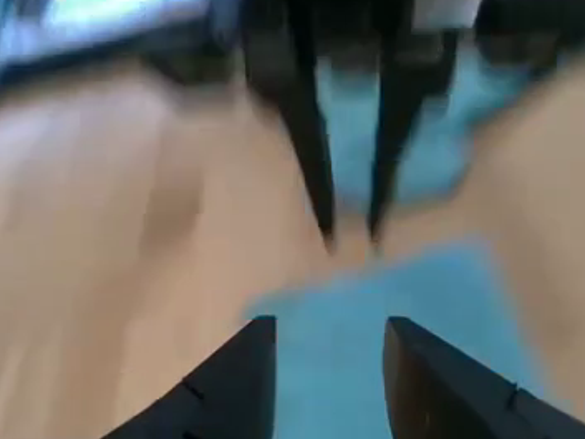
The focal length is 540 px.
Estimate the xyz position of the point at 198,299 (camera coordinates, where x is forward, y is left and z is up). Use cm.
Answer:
(37.2, 6.6, -5.6)

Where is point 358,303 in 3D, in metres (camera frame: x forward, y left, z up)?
(0.342, -0.042, -0.054)

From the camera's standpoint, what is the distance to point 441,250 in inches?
14.05

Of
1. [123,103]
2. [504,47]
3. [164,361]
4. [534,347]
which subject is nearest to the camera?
[504,47]

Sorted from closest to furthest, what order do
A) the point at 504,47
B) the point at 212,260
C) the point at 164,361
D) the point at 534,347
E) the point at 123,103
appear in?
the point at 504,47
the point at 534,347
the point at 164,361
the point at 212,260
the point at 123,103

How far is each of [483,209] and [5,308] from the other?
36.2 cm

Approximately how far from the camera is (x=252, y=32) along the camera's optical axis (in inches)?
9.41

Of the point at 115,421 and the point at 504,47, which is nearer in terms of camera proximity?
the point at 504,47

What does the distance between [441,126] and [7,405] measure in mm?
367

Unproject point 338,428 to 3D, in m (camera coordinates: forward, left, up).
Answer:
(0.287, -0.025, -0.114)

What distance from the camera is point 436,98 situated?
231 millimetres

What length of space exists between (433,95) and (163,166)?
1.018 feet

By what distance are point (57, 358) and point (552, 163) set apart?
0.376m

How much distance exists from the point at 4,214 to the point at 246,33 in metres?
0.355

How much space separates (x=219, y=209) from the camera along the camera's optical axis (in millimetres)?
431

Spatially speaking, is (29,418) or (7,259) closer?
(29,418)

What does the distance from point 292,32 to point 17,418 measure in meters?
0.291

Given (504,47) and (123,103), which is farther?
(123,103)

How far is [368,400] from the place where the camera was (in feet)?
0.968

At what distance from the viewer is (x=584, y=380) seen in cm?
27.9

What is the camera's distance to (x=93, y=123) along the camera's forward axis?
1.847 ft

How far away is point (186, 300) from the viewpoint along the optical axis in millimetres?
374

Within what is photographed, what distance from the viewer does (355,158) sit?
1.318 feet
